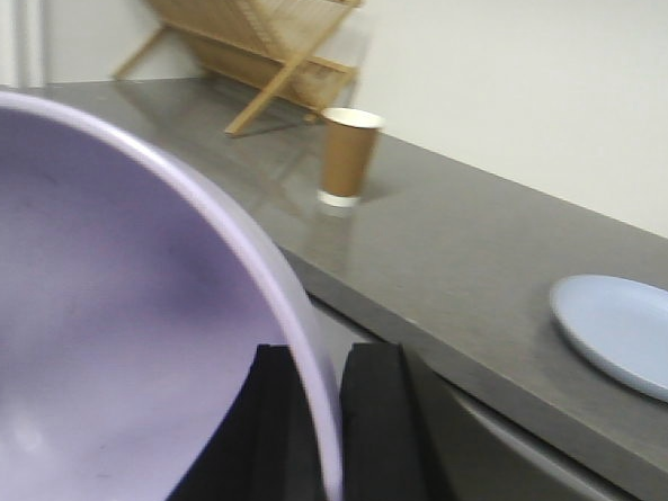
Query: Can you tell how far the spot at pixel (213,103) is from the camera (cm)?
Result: 125.7 cm.
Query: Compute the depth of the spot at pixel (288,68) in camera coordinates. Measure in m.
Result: 1.079 m.
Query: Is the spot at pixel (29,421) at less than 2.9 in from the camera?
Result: No.
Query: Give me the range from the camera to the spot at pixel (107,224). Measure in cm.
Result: 14.4 cm.
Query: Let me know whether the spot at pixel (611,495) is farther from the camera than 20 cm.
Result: Yes.
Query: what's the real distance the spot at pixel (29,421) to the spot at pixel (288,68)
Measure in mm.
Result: 1001 mm.
